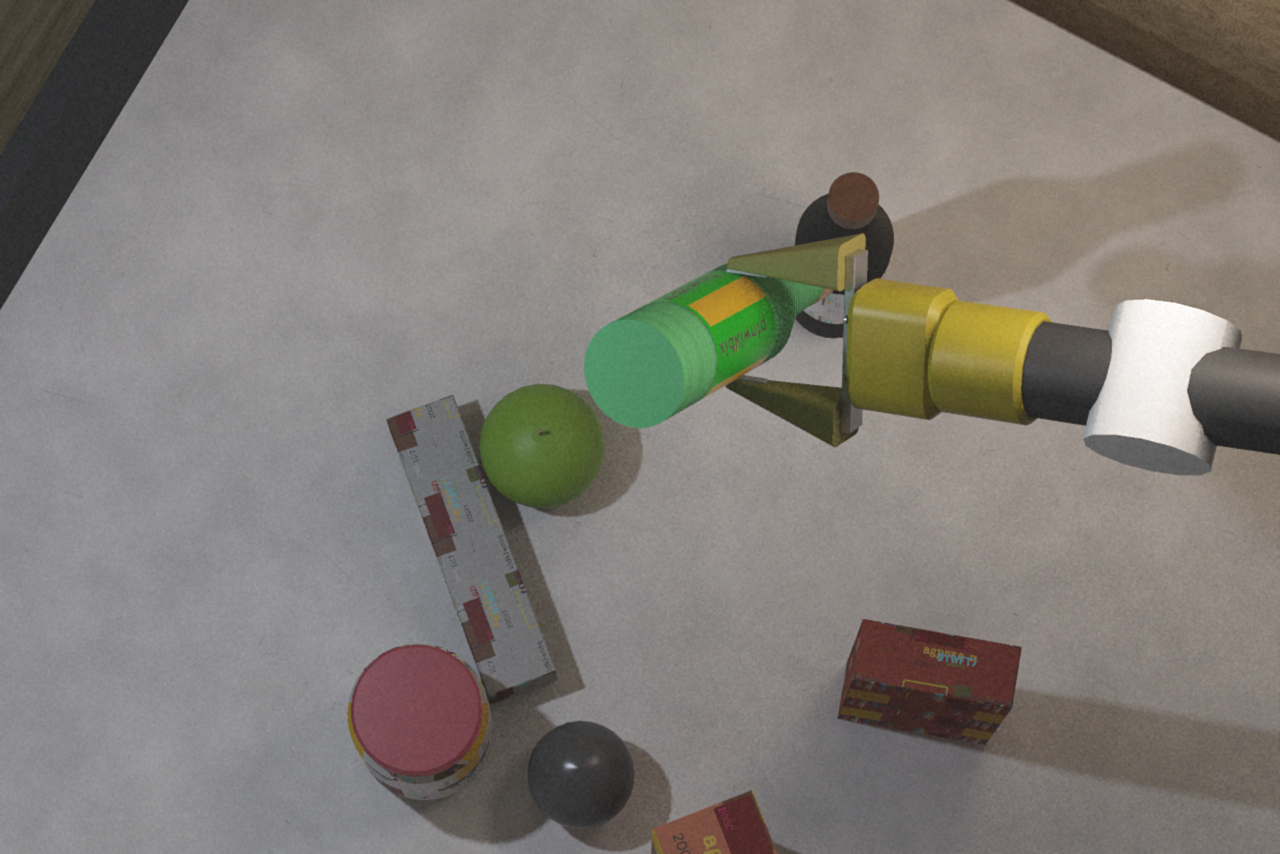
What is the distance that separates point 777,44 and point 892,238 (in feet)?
0.754

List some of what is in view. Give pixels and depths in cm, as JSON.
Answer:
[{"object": "bottle", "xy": [691, 343], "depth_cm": 199.7}]

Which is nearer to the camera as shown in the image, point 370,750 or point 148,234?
point 370,750

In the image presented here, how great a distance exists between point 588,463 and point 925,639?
0.264 metres

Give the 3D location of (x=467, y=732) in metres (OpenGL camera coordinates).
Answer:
(-0.104, -0.184, -2.246)

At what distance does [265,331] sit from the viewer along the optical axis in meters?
2.413

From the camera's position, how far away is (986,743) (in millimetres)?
2349

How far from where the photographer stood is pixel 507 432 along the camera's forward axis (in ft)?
7.643

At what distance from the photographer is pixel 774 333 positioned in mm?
2081

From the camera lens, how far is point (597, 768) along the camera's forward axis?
7.508 ft

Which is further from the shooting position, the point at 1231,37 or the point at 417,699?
the point at 1231,37

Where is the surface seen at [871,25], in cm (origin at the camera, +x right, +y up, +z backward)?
(15.2, 26.4, -245.7)

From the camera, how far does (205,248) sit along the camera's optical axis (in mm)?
2425

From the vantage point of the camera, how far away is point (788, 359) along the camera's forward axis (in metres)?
2.410

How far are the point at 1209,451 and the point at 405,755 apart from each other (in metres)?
0.554

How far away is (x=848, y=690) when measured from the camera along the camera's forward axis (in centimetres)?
223.7

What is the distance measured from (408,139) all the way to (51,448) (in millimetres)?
306
